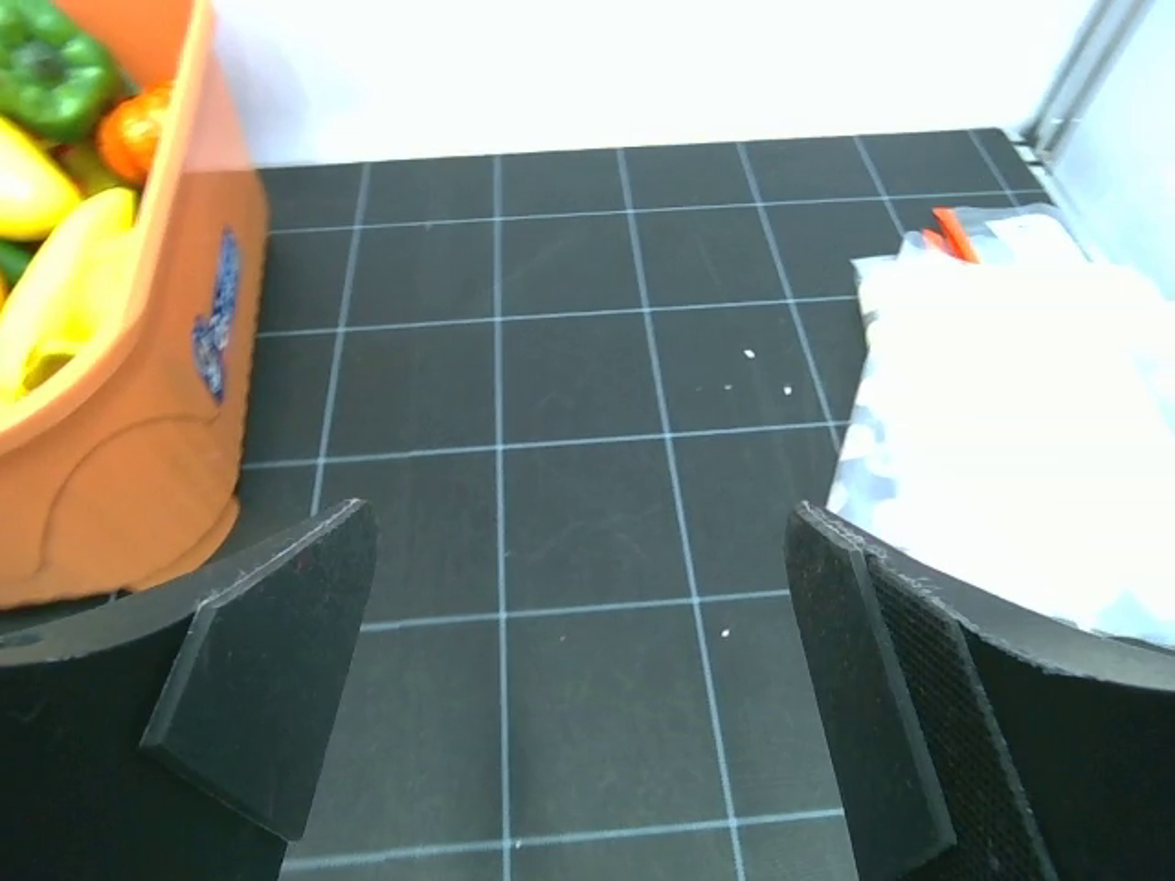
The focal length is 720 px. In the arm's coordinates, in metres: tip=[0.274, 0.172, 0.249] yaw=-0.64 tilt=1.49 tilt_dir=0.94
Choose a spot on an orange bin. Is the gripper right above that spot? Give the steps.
Orange bin: at (120, 454)
Spot straight below the gripper: (602, 762)
Offset right in the image: about -0.202 m
Offset up in the image: about 0.095 m
Image right, in the arm's axes = (cos(yaw), sin(yaw)) = (cos(-0.64), sin(-0.64)) = (0.802, -0.597)
Image up, in the arm's axes = (-sin(yaw), cos(yaw)) = (0.597, 0.802)
Move = offset right * image right + offset up * image up = -0.202 * (0.802, -0.597) + 0.095 * (0.597, 0.802) = (-0.105, 0.197) m
New position = tip + move = (0.274, 0.172) + (-0.105, 0.197) = (0.169, 0.369) m
Length of the move = sqrt((-0.105)^2 + 0.197^2) = 0.223 m
Lined up (within 0.02 m)? 0.223 >= 0.02, so no
